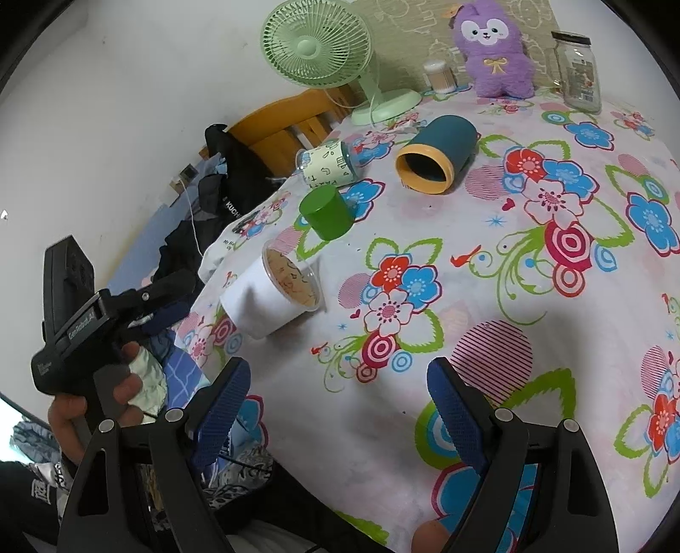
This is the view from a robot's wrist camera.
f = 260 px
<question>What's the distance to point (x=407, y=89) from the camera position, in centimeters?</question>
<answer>about 46.2cm</answer>
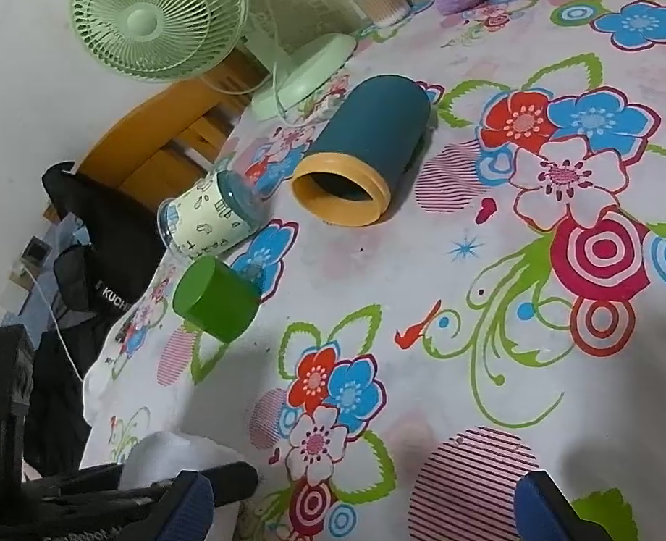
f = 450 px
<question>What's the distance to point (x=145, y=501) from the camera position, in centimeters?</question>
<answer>about 15.3cm</answer>
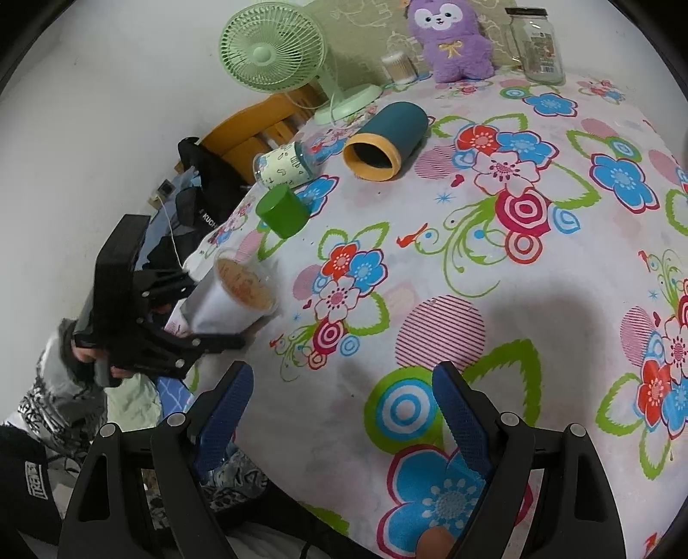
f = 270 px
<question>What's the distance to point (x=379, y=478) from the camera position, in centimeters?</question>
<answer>about 13.0cm</answer>
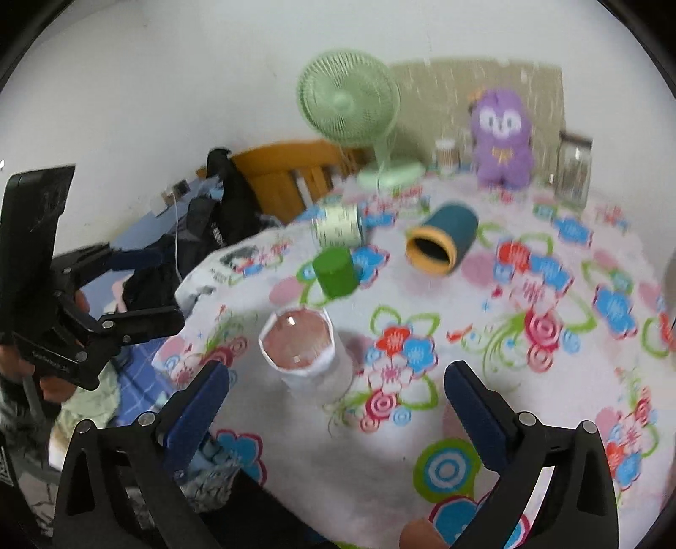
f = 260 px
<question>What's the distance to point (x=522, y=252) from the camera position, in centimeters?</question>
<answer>about 29.2cm</answer>
